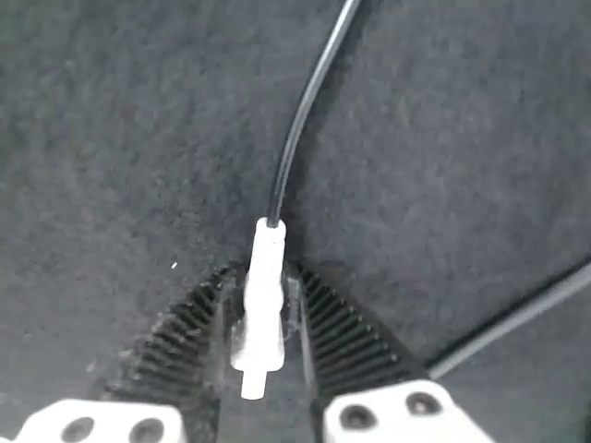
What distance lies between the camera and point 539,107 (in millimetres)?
95

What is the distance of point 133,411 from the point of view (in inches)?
2.93

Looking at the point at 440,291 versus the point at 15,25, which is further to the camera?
the point at 440,291

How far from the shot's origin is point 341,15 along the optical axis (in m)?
0.088

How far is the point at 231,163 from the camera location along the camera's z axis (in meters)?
0.108

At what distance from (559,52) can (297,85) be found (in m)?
0.056

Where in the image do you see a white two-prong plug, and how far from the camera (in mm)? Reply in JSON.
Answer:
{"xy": [267, 245], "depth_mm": 113}

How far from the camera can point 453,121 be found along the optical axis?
98mm

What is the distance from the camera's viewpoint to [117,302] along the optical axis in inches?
5.32

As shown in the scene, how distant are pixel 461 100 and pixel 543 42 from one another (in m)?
0.019

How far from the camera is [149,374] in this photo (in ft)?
0.281

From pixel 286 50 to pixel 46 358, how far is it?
0.452ft

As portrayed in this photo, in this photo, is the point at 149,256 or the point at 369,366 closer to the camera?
the point at 369,366

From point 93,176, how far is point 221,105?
0.041m

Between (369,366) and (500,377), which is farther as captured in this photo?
(500,377)

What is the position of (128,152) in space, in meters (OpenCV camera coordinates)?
(-0.041, -0.016, 0.108)

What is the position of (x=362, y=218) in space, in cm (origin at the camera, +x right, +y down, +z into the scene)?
(2.0, 0.1, 11.3)

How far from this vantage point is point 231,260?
124mm
